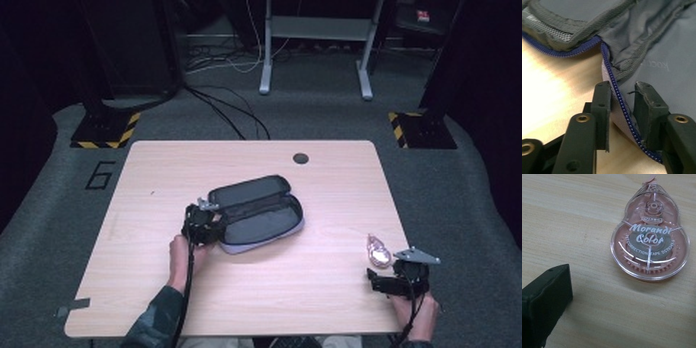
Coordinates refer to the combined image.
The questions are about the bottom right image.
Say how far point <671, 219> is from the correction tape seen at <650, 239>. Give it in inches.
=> 1.1 in
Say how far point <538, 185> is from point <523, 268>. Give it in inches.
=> 3.6 in
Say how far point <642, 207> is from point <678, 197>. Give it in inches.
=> 1.9 in
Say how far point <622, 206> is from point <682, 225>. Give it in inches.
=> 2.2 in
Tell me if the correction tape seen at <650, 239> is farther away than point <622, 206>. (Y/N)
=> N
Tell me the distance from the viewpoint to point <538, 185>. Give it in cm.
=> 16.2 cm
